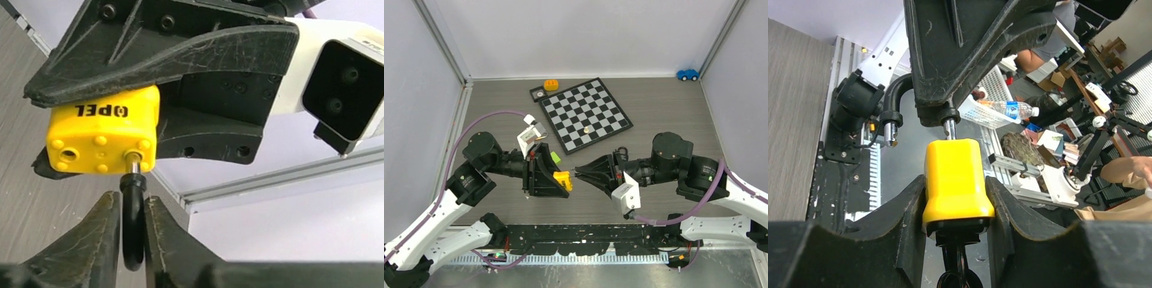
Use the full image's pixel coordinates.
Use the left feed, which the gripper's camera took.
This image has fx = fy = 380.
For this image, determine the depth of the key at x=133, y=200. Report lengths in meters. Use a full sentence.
In camera coordinates, the key at x=133, y=200 has a depth of 0.14 m.
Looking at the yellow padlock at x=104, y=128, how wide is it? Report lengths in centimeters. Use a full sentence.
A grasp on the yellow padlock at x=104, y=128 requires a jaw opening of about 4 cm.
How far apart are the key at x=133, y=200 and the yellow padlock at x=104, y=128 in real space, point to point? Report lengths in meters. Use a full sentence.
The segment joining the key at x=133, y=200 and the yellow padlock at x=104, y=128 has a length of 0.03 m.
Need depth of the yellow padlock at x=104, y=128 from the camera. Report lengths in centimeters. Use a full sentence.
From the viewpoint of this photo, the yellow padlock at x=104, y=128 is 15 cm away.
